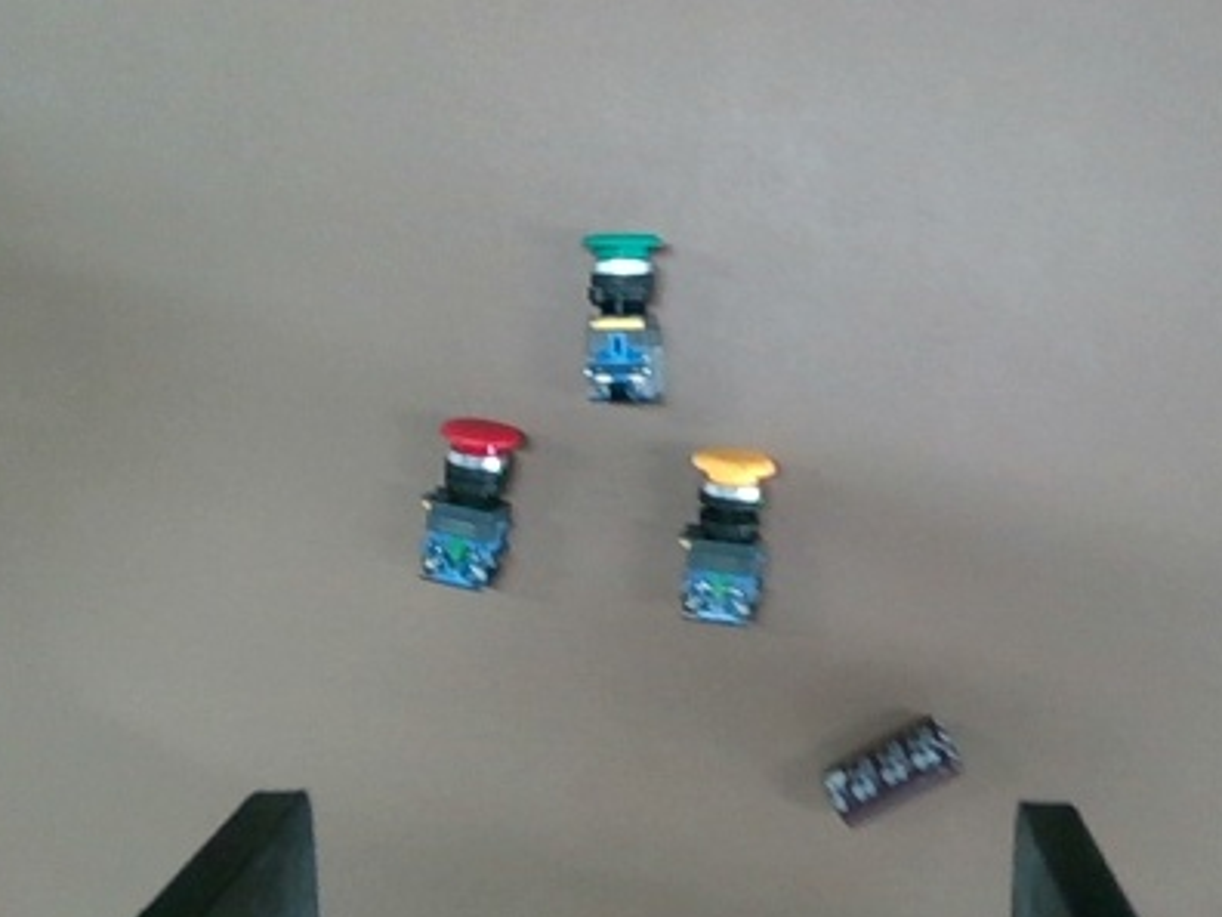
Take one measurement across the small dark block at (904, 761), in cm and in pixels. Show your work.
Physical size ≈ 6.5 cm
Endpoints: (831, 799), (952, 738)
Apparent size = sqrt((952 - 831)^2 + (799 - 738)^2) = 136 px
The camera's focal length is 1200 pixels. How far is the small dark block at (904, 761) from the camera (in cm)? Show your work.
Depth = focal length * physical size / apparent size = 1200 * 6.5 / 136 = 57.4 cm
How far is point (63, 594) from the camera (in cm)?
61.9
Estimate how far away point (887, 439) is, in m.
0.578
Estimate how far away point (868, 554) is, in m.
0.583
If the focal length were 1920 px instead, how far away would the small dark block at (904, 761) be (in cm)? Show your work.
Depth = focal length * physical size / apparent size = 1920 * 6.5 / 136 = 91.8 cm
